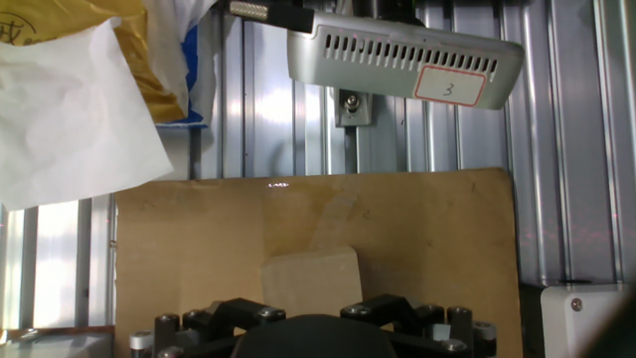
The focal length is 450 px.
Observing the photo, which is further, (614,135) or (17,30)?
(614,135)

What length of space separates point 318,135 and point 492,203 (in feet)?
0.455

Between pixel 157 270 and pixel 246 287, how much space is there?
0.065m

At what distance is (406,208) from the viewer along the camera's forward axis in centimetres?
33.0

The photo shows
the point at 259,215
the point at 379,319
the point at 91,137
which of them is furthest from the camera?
the point at 259,215

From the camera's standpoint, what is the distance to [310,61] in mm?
158

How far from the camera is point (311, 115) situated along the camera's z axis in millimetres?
343

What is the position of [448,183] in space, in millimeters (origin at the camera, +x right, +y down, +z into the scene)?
(95, 6, 333)

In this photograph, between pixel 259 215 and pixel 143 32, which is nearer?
pixel 143 32

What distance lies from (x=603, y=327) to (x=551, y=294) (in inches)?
1.28

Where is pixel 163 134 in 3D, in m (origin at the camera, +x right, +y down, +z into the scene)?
(-0.119, -0.030, 0.340)

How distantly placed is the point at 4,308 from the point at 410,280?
0.293 meters

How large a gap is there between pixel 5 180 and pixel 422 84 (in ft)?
0.839

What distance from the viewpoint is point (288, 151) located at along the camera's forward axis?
1.115ft

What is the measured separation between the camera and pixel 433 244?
1.077 ft

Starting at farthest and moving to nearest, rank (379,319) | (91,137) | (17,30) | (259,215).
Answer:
(259,215) > (91,137) > (17,30) > (379,319)

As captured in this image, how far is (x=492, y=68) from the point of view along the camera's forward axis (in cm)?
16.0

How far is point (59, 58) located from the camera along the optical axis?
0.258 m

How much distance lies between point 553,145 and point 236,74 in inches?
9.79

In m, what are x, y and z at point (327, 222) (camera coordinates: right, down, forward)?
(0.005, 0.035, 0.328)

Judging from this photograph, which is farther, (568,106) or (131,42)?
(568,106)

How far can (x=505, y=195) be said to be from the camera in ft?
1.095

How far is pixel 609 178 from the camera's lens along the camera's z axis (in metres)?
0.343
